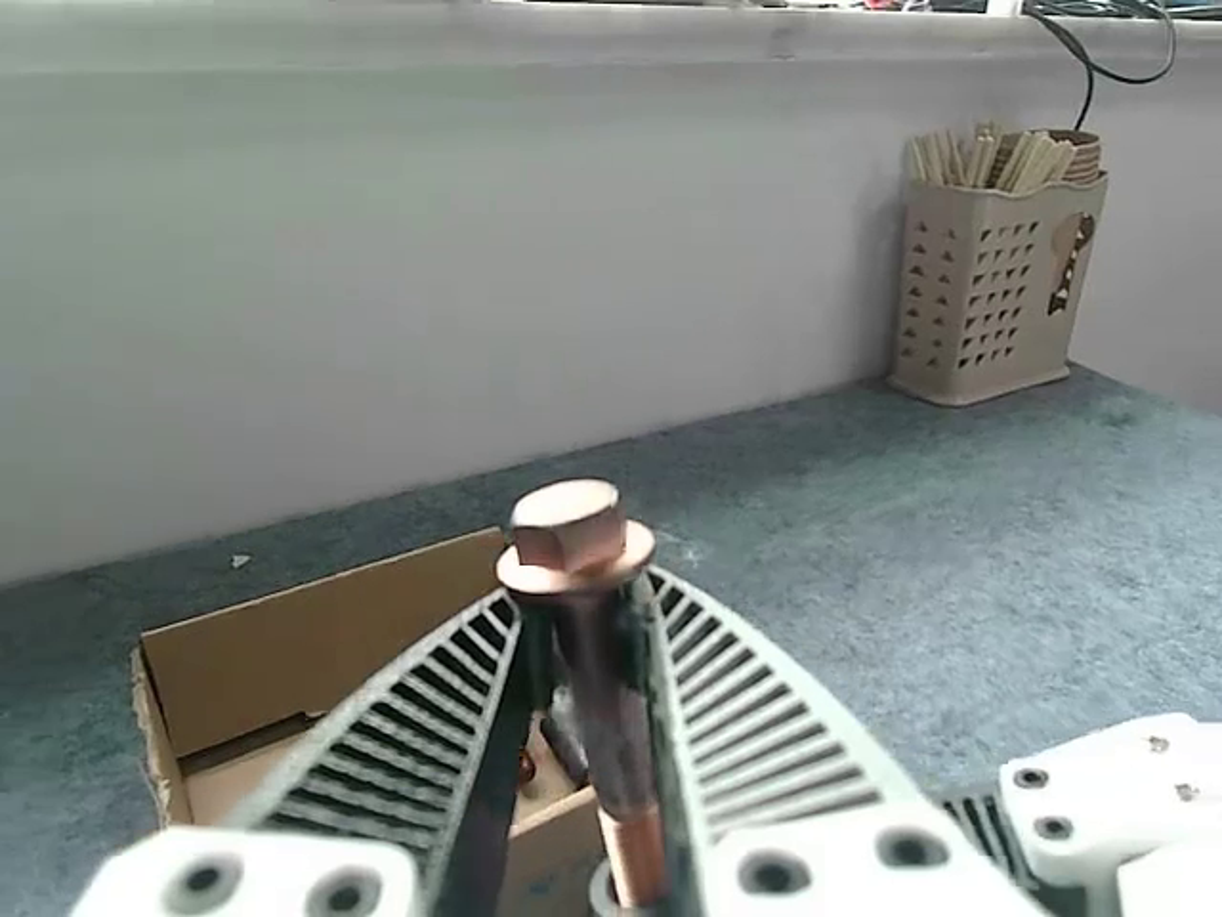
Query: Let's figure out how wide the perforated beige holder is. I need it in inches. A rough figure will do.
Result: approximately 5 inches
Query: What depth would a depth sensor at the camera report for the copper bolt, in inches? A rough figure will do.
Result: approximately 4 inches
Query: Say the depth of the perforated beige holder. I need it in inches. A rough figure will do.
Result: approximately 22 inches
